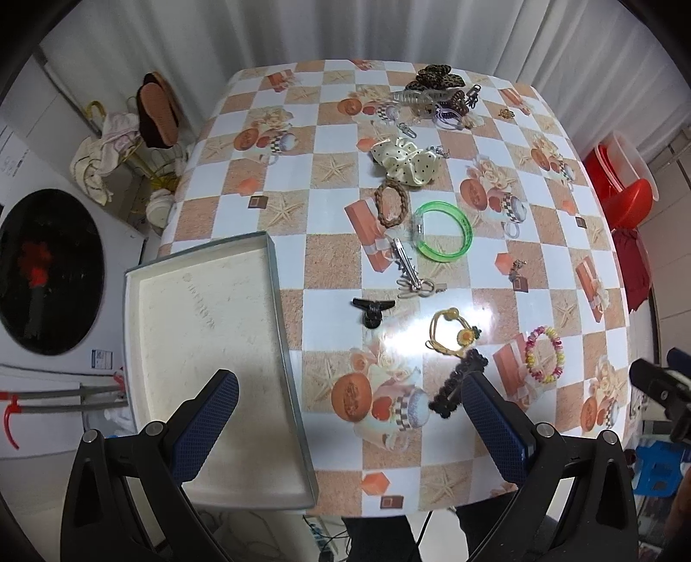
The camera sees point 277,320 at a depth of 25.6 cm.
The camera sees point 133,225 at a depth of 93.5 cm.
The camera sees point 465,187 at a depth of 32.2 cm.
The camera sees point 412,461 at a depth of 24.3 cm.
